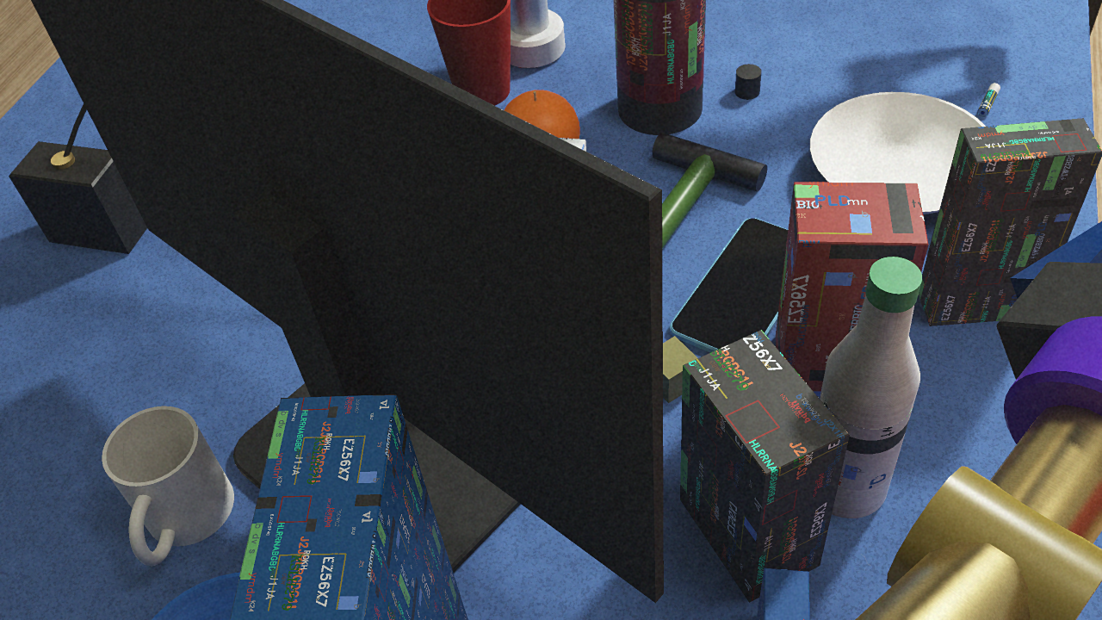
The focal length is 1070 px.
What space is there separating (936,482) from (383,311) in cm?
43.8

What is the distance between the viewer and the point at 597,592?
76.2 cm

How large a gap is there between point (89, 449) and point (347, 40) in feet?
1.81

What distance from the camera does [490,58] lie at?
1087mm

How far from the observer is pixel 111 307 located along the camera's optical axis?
988 millimetres

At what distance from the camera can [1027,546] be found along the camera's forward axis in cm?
36.3

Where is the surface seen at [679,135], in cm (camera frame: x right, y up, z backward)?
(13.1, 17.7, -108.4)

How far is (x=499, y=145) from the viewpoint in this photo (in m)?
0.44

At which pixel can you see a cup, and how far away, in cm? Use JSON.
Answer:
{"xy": [475, 45], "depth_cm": 106.7}

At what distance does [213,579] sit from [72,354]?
305mm

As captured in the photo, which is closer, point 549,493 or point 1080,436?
point 1080,436

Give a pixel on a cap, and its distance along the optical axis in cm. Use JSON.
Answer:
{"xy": [747, 81], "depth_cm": 109.5}

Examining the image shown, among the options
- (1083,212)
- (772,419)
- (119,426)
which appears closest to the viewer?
(772,419)

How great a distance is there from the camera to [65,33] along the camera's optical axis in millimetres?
728

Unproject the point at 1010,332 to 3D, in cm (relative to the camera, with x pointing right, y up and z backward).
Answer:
(20.0, -1.0, -46.5)

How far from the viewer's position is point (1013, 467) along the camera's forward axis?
39.7 cm

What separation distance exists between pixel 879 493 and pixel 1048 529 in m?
0.41

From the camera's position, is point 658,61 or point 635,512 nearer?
point 635,512

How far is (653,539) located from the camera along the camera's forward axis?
1.926 feet
